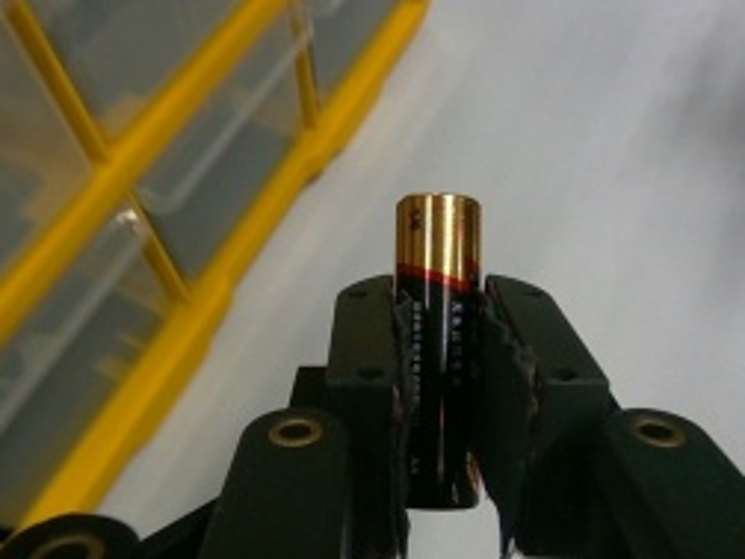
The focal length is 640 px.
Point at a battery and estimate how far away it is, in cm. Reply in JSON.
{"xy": [436, 214], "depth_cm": 10.4}
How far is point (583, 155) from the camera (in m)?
0.365
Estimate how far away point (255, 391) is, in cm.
29.8
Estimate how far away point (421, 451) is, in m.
0.097
